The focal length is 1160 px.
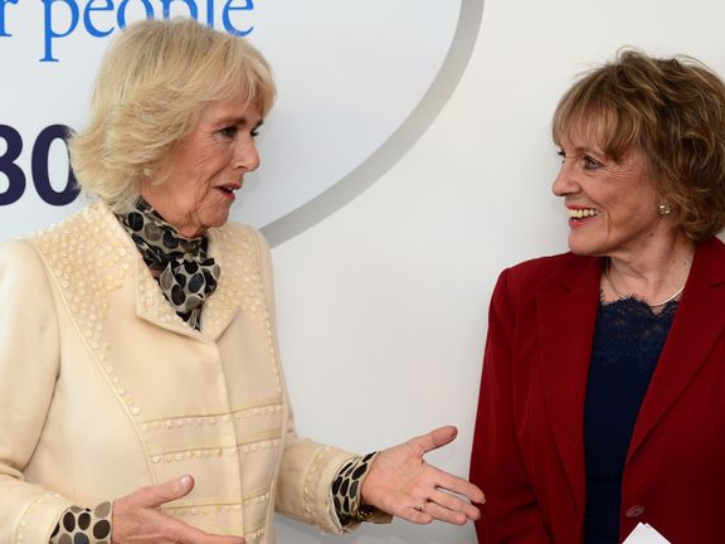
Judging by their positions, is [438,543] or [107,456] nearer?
[107,456]

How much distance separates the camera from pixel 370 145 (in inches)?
108

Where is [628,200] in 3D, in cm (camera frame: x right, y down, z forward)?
(55, -15, 240)

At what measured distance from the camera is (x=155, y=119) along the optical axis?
2.18m

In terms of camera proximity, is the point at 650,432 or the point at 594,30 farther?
the point at 594,30

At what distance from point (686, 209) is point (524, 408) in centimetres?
54

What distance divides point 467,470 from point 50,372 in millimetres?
1157

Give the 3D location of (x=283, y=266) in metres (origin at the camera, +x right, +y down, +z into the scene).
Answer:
(-0.19, -0.01, 2.77)

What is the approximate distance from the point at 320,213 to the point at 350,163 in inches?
5.5

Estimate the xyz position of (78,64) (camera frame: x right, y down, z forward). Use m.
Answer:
(-0.65, -0.48, 2.69)

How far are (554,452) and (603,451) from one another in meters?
0.10

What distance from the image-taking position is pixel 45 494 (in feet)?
6.62

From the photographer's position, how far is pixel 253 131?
2411 millimetres

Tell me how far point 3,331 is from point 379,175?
1032 mm

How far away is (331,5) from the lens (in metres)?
2.72

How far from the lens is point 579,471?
236 cm

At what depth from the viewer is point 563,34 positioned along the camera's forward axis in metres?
2.77

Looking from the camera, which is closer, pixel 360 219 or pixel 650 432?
pixel 650 432

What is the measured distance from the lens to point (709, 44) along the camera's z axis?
278 centimetres

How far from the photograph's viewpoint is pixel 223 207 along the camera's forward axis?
228 centimetres

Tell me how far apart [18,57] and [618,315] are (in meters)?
1.47
